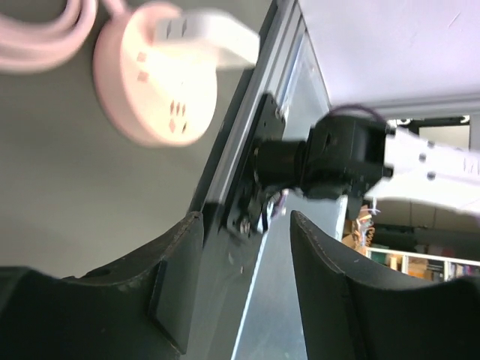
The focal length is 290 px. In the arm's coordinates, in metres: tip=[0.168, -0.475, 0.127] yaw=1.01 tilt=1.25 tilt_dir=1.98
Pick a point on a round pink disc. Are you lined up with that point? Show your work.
Round pink disc: at (155, 75)
Going straight down, the gripper lands at: (109, 210)
Gap right in the picture ≈ 0.012 m
Gap up in the picture ≈ 0.095 m
Picture right, in the arm's axes = (cos(yaw), sin(yaw)) = (cos(1.01), sin(1.01)) = (0.532, 0.847)
Picture up, in the arm's axes = (-sin(yaw), cos(yaw)) = (-0.847, 0.532)
Move = gap right × picture right + gap up × picture up = 0.012 × (0.532, 0.847) + 0.095 × (-0.847, 0.532) = (-0.074, 0.061) m
Goal = tip + move = (0.168, -0.475) + (-0.074, 0.061) = (0.094, -0.414) m
Distance to move = √((-0.074)² + 0.061²) = 0.096 m
Lined up (within 0.02 m)? 0.096 ≥ 0.02, so no
